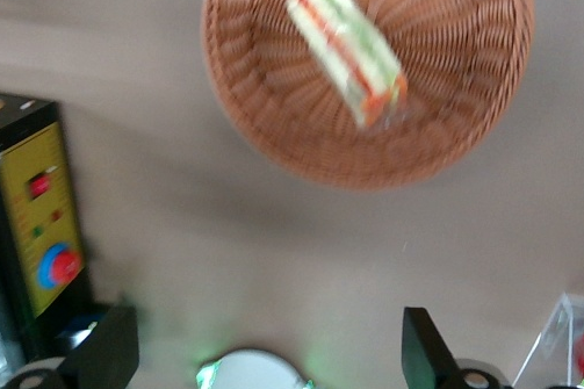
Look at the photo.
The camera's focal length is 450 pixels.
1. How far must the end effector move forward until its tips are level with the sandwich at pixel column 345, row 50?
The sandwich at pixel column 345, row 50 lies ahead of the gripper tips, along the gripper axis, by 22.3cm.
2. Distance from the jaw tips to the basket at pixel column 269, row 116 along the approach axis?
The forward distance from the fingertips along the gripper's axis to the basket at pixel column 269, row 116 is 32.6cm.
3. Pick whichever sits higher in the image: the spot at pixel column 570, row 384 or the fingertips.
In the image, the fingertips appear higher than the spot at pixel column 570, row 384.
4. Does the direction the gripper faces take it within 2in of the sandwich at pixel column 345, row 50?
nope
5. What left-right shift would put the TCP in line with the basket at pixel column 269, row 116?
The left-right offset of the basket at pixel column 269, row 116 with respect to the end effector is 2.5cm to the left.
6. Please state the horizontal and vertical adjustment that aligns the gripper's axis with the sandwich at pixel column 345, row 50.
The alignment correction needed for the sandwich at pixel column 345, row 50 in the gripper's own frame is 4.4cm to the right and 11.4cm up.
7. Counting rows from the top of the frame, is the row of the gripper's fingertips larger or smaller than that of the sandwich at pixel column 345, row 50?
The row number is larger for the gripper's fingertips.
